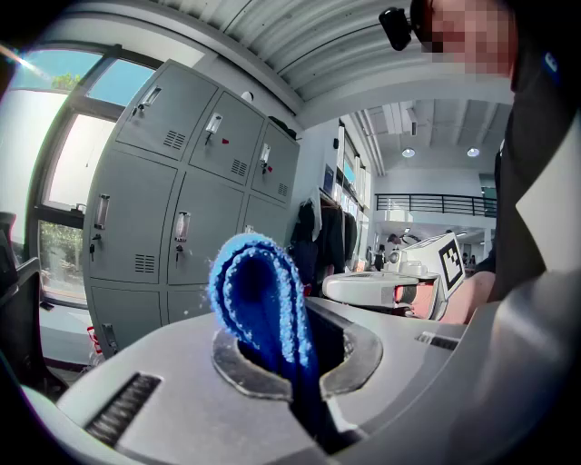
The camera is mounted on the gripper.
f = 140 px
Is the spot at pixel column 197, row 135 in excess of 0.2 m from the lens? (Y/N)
Y.

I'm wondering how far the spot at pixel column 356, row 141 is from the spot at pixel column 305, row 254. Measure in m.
Looks like 4.786 m.

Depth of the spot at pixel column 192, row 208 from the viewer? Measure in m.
Its depth is about 0.441 m.

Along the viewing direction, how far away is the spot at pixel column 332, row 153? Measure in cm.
I'd say 218.2 cm.

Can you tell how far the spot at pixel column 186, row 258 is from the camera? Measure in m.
0.435 m.

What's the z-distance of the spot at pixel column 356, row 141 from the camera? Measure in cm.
Approximately 392.3 cm.

